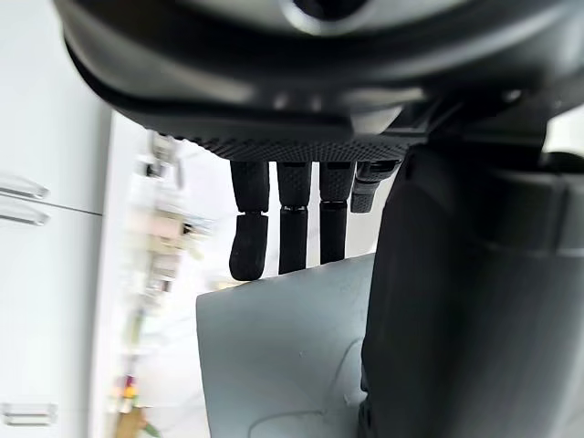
Which is at less depth: the spot at (x=305, y=188) or the spot at (x=200, y=136)?
The spot at (x=200, y=136).
Tell me how far it is between the spot at (x=414, y=319) and the spot at (x=27, y=277).
0.869 m.
Is the spot at (x=27, y=277) nearer to the point the photo was taken from than the spot at (x=341, y=320)? Write 1 for yes and 0 for no.
0
